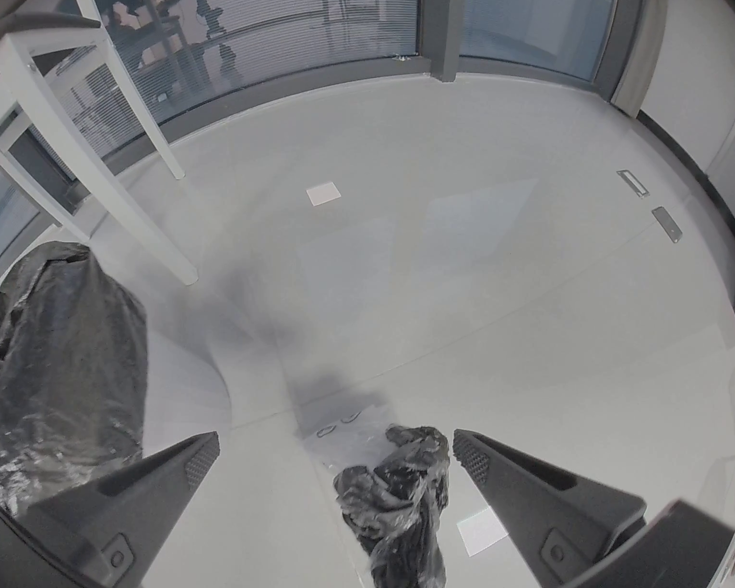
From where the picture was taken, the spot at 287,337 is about 311 mm away.
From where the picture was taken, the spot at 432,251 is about 380 mm away.
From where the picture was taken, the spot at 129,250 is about 394 mm away.
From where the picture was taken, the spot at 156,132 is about 382 mm away.
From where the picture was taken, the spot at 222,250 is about 383 mm away.
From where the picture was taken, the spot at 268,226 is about 407 mm away.
